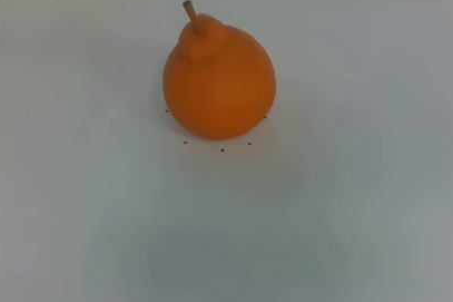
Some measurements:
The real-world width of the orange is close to 7.0 cm.
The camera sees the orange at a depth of 39.9 cm.
